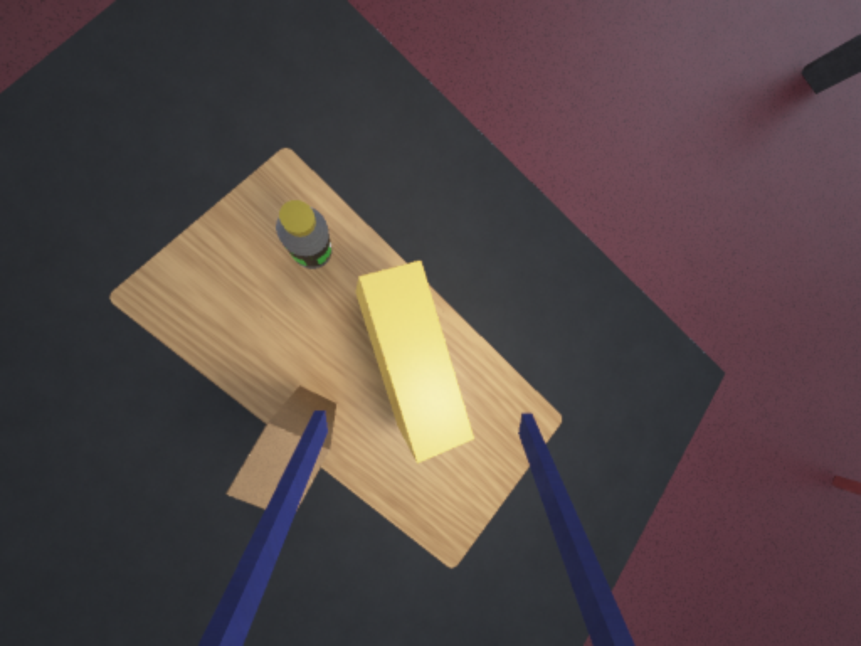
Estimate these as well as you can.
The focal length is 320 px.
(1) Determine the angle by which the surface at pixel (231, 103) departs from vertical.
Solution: 90 deg.
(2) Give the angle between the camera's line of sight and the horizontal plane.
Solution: 75 deg.
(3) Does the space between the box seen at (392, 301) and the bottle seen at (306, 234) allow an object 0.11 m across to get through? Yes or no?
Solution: No.
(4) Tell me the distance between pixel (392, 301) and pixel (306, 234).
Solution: 0.10 m.
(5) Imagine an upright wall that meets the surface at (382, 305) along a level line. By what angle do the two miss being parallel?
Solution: 90 deg.
